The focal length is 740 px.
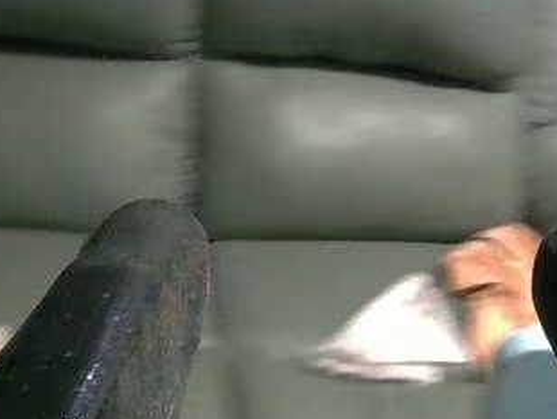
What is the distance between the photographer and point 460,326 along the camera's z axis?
0.85 meters

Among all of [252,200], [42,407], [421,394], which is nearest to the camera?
[42,407]

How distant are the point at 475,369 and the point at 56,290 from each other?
0.79 m

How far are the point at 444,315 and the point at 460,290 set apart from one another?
0.149ft

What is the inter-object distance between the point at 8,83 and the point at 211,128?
0.25 m

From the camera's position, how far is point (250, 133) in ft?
3.16

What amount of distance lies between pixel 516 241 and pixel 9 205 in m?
0.65

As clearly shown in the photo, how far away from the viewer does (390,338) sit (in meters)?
0.82

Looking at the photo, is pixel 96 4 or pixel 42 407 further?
pixel 96 4

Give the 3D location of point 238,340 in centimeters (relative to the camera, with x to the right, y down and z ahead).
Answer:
(-4.3, 14.1, 79.8)

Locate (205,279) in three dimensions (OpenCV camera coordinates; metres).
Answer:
(-0.010, 0.010, 0.102)

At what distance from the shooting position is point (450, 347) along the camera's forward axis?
2.713 ft

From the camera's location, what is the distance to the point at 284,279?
893 millimetres

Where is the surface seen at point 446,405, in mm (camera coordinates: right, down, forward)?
(169, 197, 736)

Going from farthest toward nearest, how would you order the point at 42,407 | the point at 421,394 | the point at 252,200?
the point at 252,200, the point at 421,394, the point at 42,407

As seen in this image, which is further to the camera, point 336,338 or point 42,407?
point 336,338

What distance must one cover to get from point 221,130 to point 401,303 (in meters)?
0.32

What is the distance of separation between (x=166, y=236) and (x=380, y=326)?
766 millimetres

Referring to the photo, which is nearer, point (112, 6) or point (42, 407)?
point (42, 407)

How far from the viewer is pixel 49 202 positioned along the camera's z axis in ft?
2.95

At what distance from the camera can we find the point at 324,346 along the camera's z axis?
804 millimetres

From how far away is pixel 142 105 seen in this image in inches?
37.01

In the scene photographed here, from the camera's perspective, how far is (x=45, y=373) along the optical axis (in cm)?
6.4
